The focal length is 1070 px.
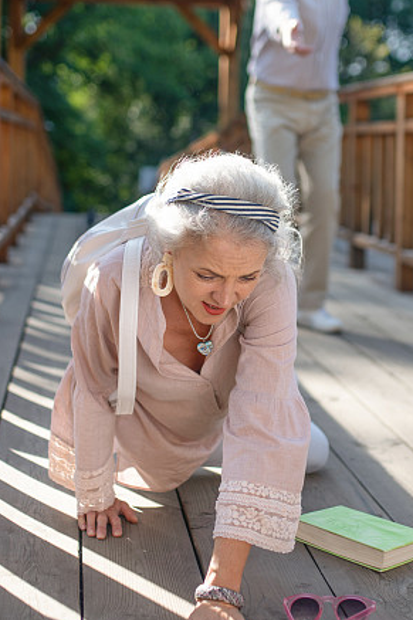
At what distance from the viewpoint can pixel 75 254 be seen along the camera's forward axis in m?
2.36

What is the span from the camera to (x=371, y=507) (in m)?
2.53

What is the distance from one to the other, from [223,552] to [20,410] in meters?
1.50

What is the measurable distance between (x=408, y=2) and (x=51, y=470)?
2775 centimetres

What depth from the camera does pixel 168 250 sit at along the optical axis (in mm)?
1997

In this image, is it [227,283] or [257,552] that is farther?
[257,552]

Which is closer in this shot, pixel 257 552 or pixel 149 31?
pixel 257 552

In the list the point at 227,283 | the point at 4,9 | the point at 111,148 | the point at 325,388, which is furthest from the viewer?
the point at 111,148

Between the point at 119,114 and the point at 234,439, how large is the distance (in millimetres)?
31822

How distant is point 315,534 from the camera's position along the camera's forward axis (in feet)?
7.54

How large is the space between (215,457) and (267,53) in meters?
2.49

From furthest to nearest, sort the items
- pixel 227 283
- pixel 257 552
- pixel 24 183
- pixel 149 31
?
1. pixel 149 31
2. pixel 24 183
3. pixel 257 552
4. pixel 227 283

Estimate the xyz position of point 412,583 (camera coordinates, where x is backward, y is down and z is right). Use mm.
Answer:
(-2105, 538, 404)

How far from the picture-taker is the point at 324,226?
481cm

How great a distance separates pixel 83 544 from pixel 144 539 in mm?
131

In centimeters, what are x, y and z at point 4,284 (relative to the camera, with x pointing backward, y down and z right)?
(-588, -14, -110)

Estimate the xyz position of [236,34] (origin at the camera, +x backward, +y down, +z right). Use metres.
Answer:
(-12.51, -3.25, 0.35)

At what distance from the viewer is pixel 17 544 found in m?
2.26

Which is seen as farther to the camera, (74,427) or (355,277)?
(355,277)

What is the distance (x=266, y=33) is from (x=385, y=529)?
117 inches

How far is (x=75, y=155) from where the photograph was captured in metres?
22.6

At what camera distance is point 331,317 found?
4965 mm

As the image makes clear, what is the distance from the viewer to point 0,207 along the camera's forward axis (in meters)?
6.13
